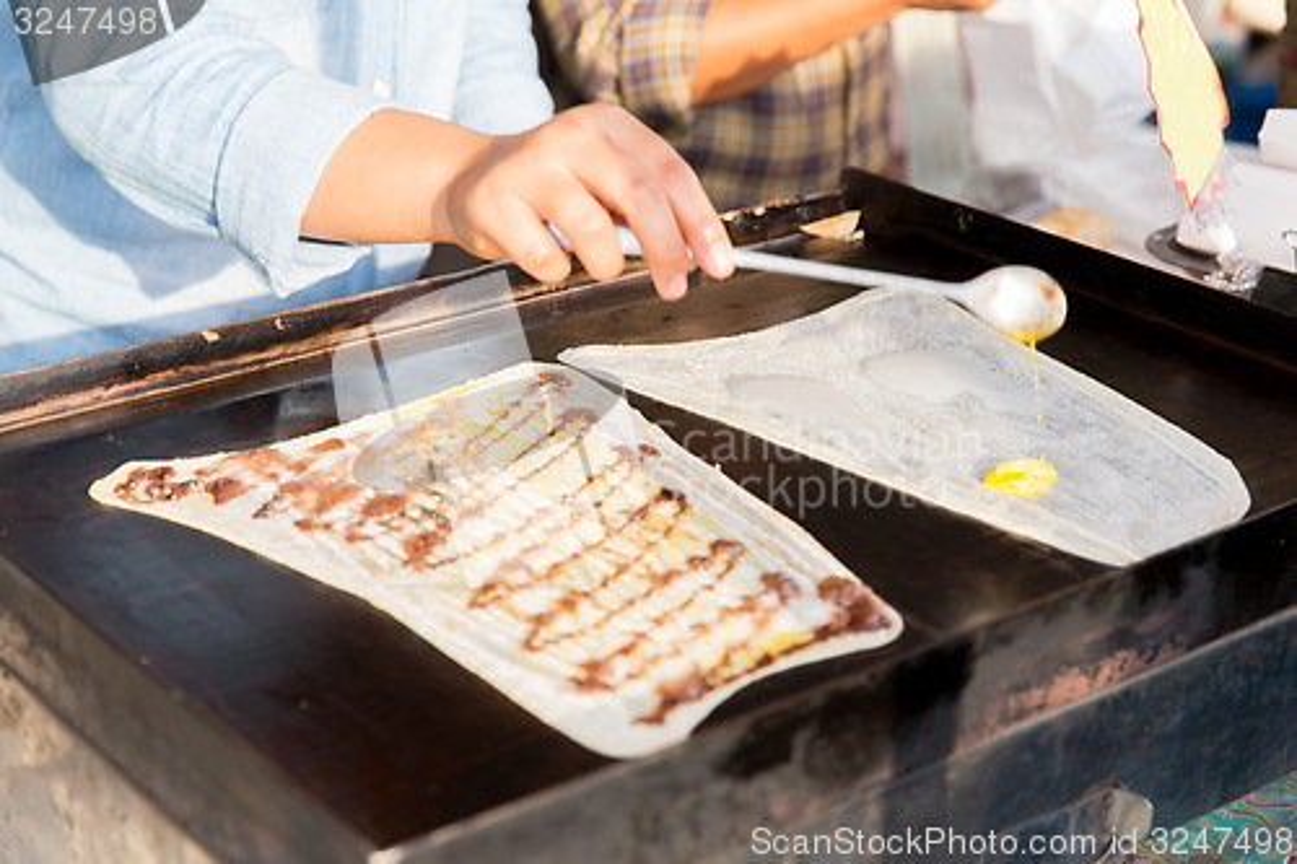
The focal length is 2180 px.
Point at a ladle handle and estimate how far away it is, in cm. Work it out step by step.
Pixel: (815, 268)
Opposite edges: (556, 232), (966, 294)
Span in the image = sqrt((966 - 556)**2 + (294 - 232)**2) = 415 px
Actual span ~ 19.8 cm
Depth = focal length * actual span / span in the image = 2180 * 19.8 / 415 = 104.0 cm
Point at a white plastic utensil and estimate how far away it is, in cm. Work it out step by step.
Pixel: (981, 294)
Opposite edges: (551, 227), (1064, 310)
Span in the image = sqrt((1064 - 551)**2 + (310 - 227)**2) = 520 px
Actual span ~ 26.1 cm
Depth = focal length * actual span / span in the image = 2180 * 26.1 / 520 = 109.4 cm
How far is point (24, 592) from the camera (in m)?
0.927
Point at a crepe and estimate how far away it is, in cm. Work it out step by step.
Pixel: (535, 551)
Opposite edges: (123, 465), (893, 636)
Span in the image = sqrt((893 - 123)**2 + (636 - 465)**2) = 789 px
Actual span ~ 35.3 cm
Depth = focal length * actual span / span in the image = 2180 * 35.3 / 789 = 97.5 cm
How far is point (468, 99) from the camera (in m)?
1.325
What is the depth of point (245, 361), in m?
1.138
